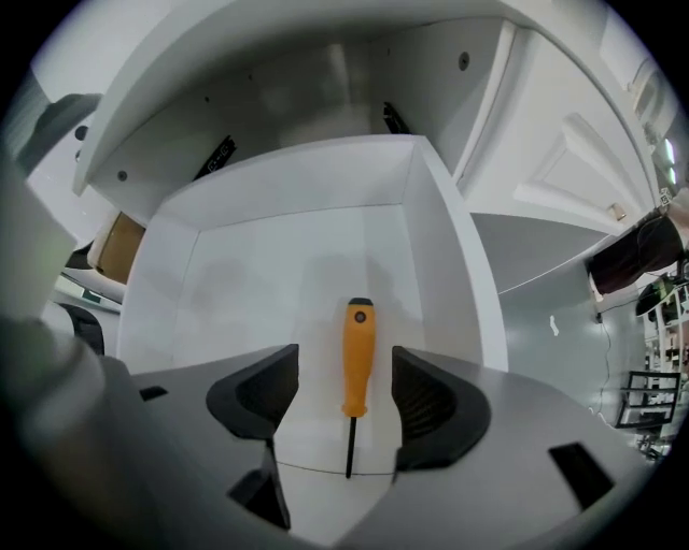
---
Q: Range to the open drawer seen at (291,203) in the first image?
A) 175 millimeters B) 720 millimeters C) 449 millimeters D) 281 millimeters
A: A)
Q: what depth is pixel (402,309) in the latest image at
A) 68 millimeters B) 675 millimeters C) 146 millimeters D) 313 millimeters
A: C)
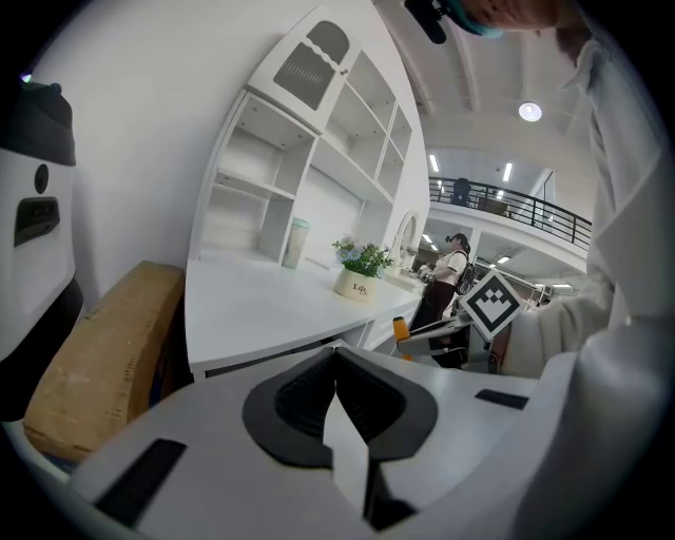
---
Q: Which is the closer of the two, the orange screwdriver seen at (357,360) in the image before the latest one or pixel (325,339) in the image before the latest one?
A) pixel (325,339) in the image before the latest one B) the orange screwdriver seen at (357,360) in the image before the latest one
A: B)
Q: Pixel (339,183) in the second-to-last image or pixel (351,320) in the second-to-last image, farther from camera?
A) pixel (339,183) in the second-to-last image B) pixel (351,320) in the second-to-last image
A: A)
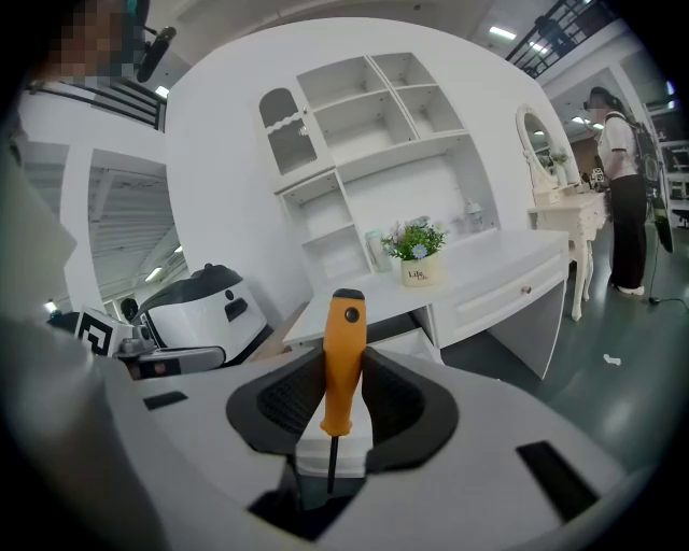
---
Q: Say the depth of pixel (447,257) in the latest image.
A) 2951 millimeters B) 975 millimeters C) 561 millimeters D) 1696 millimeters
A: C)
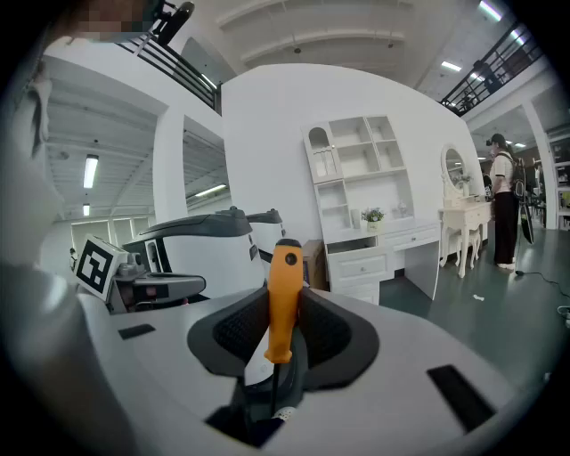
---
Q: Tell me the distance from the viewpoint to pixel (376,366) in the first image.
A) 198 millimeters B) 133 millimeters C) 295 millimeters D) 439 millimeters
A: B)
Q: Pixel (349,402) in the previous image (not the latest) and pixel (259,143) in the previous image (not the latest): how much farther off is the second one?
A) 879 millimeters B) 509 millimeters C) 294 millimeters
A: B)
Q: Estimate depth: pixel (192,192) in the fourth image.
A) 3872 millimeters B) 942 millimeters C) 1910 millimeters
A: A)
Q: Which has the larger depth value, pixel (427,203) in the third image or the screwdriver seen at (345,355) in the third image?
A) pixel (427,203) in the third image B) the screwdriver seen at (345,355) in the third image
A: A)
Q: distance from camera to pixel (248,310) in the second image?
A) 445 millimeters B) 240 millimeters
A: B)
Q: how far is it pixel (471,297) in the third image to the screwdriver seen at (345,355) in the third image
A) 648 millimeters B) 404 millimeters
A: B)
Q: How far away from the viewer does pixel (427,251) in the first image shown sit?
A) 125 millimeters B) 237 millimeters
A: A)
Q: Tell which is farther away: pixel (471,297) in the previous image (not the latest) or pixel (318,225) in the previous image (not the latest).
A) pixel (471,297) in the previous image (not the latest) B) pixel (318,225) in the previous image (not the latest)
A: B)
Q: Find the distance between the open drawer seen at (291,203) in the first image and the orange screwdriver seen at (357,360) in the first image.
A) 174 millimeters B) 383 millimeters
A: A)
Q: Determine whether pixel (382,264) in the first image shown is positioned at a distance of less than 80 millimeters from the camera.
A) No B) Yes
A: A)
